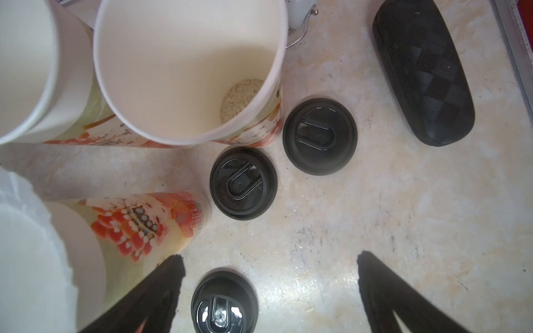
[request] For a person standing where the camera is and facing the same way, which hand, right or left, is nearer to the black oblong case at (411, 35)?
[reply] right
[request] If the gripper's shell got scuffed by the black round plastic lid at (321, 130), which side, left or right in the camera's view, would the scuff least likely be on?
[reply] left
